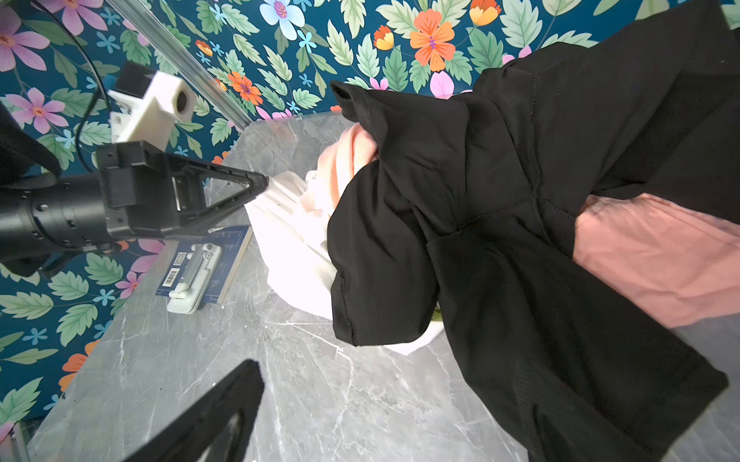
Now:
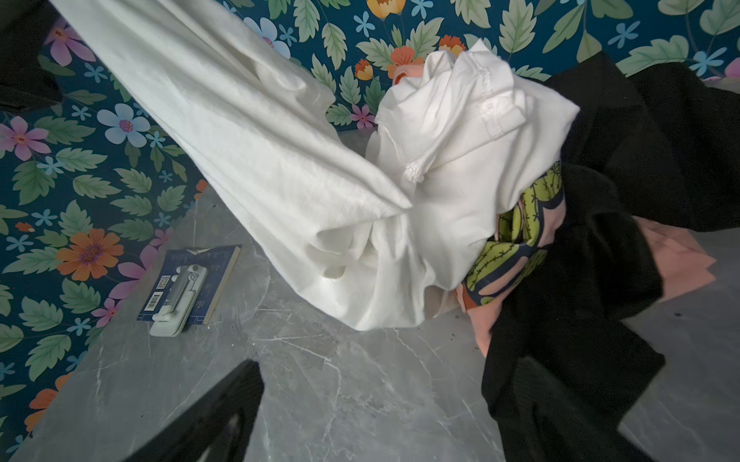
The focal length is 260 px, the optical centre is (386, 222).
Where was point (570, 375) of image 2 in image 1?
[611, 390]
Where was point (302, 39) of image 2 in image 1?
[317, 3]
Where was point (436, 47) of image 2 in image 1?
[467, 11]
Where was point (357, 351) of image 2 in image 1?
hidden
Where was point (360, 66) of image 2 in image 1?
[380, 33]
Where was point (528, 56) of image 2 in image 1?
[575, 20]
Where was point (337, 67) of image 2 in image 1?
[354, 35]
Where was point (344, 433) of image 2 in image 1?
[356, 426]
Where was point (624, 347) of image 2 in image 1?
[679, 365]
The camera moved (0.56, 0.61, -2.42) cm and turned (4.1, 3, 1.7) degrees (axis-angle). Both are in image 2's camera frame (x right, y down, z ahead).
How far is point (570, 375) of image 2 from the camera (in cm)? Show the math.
In image 1: (611, 390)
Lens distortion: small, but non-square pixels can throw off triangulation
Depth by eye ~ 20.8 cm
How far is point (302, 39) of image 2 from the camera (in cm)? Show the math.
In image 1: (317, 3)
Lens distortion: small, but non-square pixels can throw off triangulation
Depth by eye ~ 45.5 cm
